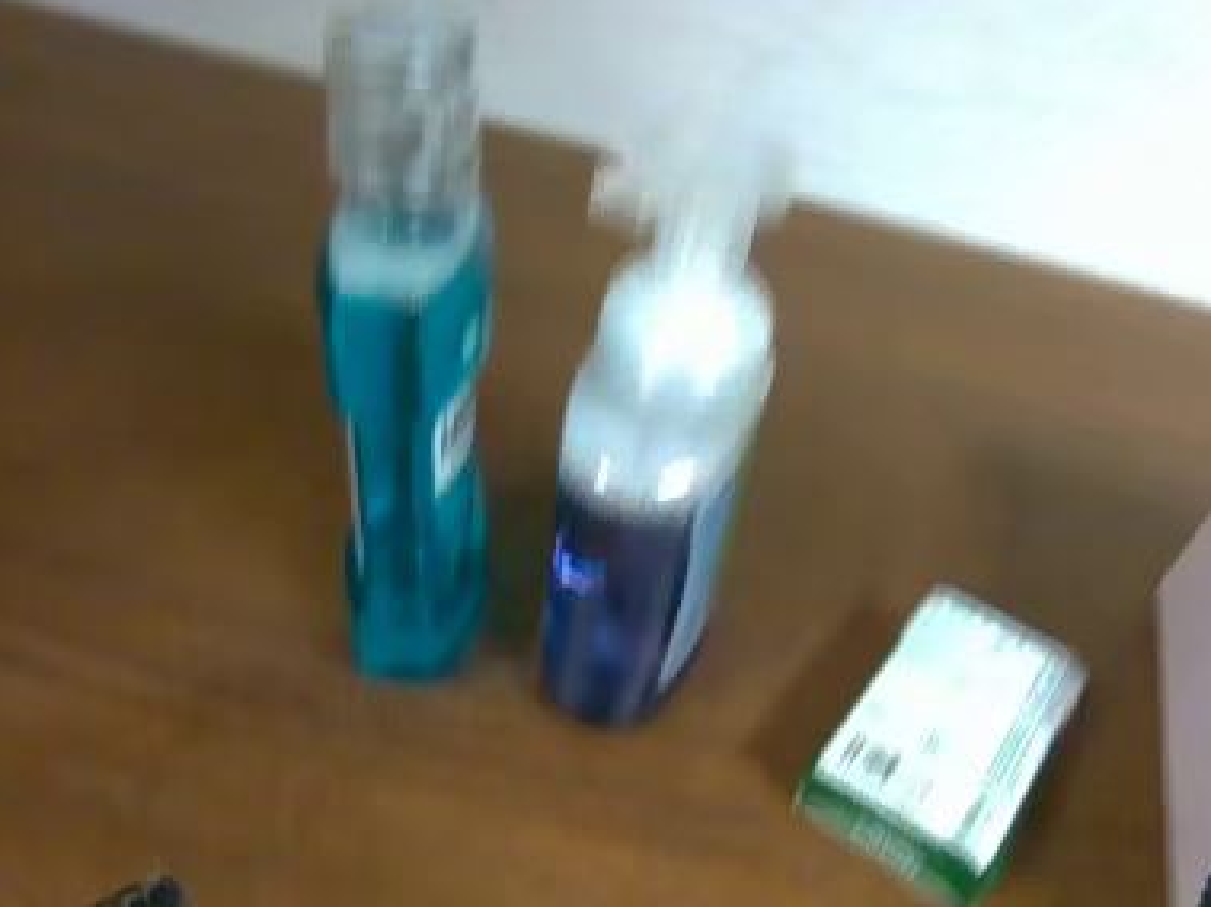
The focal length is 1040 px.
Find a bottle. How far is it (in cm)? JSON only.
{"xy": [407, 237], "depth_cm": 21.8}
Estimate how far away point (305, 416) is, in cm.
37.8
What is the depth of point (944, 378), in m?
0.47
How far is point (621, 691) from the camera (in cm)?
29.6
